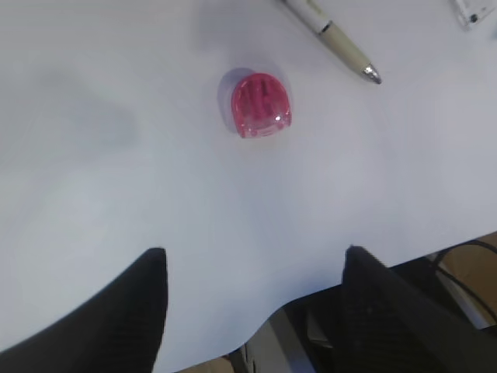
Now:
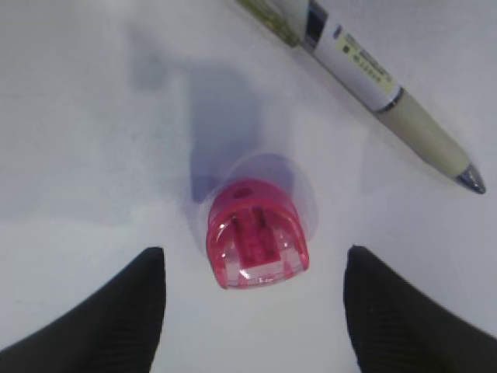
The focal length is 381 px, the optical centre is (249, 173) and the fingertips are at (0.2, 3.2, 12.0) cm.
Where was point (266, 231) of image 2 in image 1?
[267, 97]
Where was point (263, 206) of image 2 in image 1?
[266, 78]
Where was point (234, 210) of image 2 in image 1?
[250, 81]
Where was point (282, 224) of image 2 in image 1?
[276, 91]
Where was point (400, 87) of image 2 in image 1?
[329, 19]
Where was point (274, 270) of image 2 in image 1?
[272, 123]
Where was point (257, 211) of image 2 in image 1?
[262, 82]
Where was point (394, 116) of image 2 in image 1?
[327, 35]
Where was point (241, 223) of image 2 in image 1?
[253, 89]
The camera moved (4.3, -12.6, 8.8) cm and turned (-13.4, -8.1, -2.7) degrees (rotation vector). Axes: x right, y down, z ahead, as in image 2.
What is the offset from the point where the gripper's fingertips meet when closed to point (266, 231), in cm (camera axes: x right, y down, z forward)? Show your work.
In image 1: (267, 97)
Lens distortion: small
With the camera's turn undone = (267, 97) rotated by (13.4, 8.1, 2.7) degrees = (332, -2)
Shift in y = -2 - 231 = -233 px
Pixels from centre = -2 - 173 = -175 px
Depth = (focal length * move down - pixels from centre * move ahead) / shift = (381 * (-12.6) - (-175) * 8.8) / (-233) = (-4800.6 - (-1540)) / (-233) = -3260.6 / (-233) = 14.0 cm
Right of the camera = (x - centre x) * depth / focal length = (266 - 249) * 14.0 / 381 = 0.6 cm
Down from the camera = (y - centre y) * depth / focal length = (231 - 173) * 14.0 / 381 = 2.1 cm
Offset = (right, down, depth) - fingertips = (0.6, 2.1, 14.0) - (0.2, 3.2, 12.0) = (0.4, -1.1, 2.0) cm
If I closed now, would that point be between the fingertips? no
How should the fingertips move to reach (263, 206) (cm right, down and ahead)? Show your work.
In image 1: (266, 78)
Lens distortion: small
With the camera's turn undone = (266, 78) rotated by (13.4, 8.1, 2.7) degrees = (332, -25)
Shift in y = -25 - 206 = -231 px
Pixels from centre = -25 - 173 = -198 px
Depth = (focal length * move down - pixels from centre * move ahead) / shift = (381 * (-12.6) - (-198) * 8.8) / (-231) = (-4800.6 - (-1742.4)) / (-231) = -3058.2 / (-231) = 13.2 cm
Right of the camera = (x - centre x) * depth / focal length = (263 - 249) * 13.2 / 381 = 0.5 cm
Down from the camera = (y - centre y) * depth / focal length = (206 - 173) * 13.2 / 381 = 1.1 cm
Offset = (right, down, depth) - fingertips = (0.5, 1.1, 13.2) - (0.2, 3.2, 12.0) = (0.3, -2.1, 1.2) cm
If I closed now, would that point be between the fingertips? no
